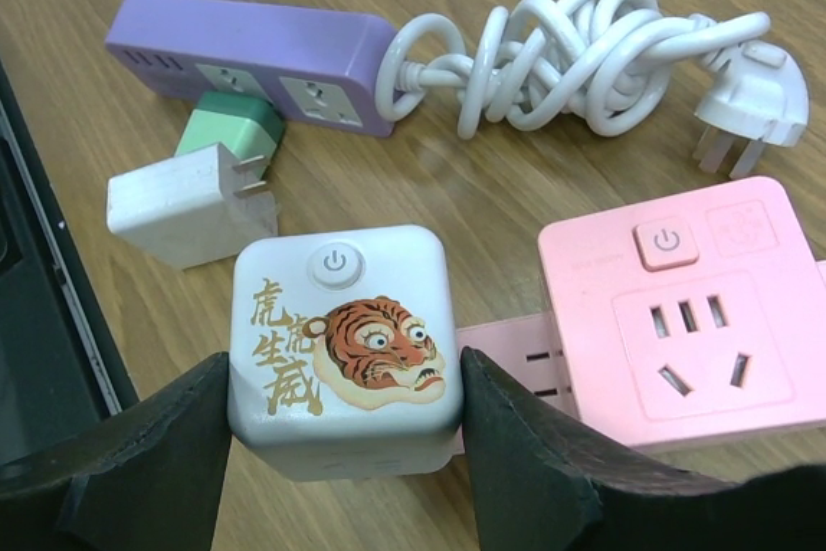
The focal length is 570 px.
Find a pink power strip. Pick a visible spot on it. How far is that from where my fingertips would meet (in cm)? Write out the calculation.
Where the fingertips would meet: pixel (348, 365), depth ≈ 14.9 cm
Pink power strip: pixel (684, 334), depth ≈ 13.3 cm
Ahead = object depth − fingertip depth = 13.3 − 14.9 = -1.6 cm
Right of the fingertips ≈ 8.0 cm
Down from the fingertips ≈ -0.9 cm
Straight-line distance = √(ahead² + right² + down²) = √((-1.6)² + 8.0² + (-0.9)²) = 8.2 cm
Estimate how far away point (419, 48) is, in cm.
28.9
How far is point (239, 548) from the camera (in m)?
0.239
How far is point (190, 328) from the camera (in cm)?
27.9
